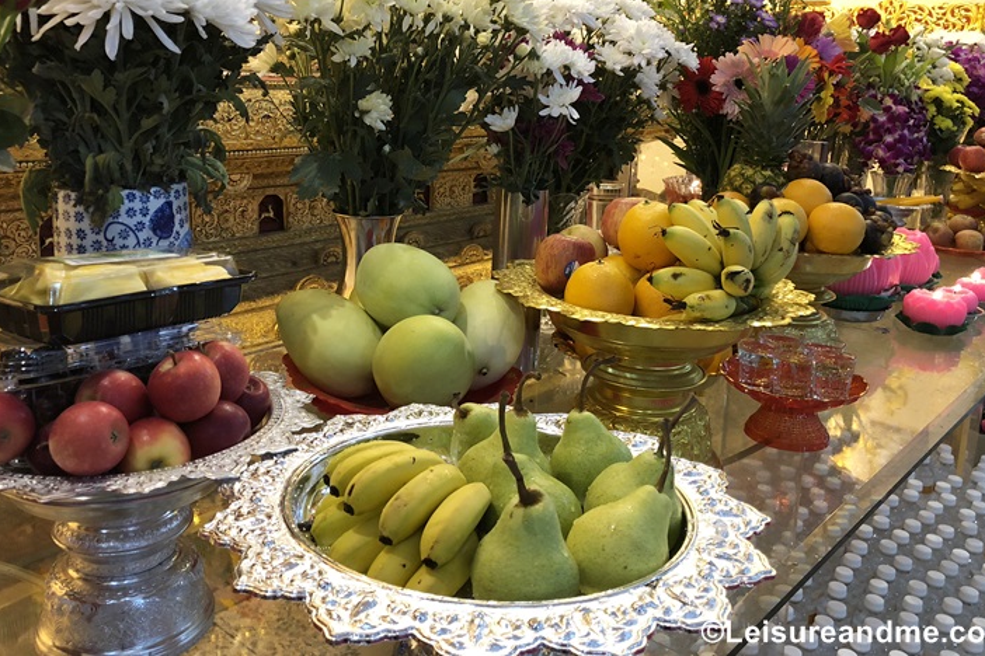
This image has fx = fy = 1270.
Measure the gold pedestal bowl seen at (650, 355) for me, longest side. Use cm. 35.4
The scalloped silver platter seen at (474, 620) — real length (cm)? 40.3
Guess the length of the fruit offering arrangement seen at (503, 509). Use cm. 27.7
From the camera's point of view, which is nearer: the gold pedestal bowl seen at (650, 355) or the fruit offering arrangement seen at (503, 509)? fruit offering arrangement
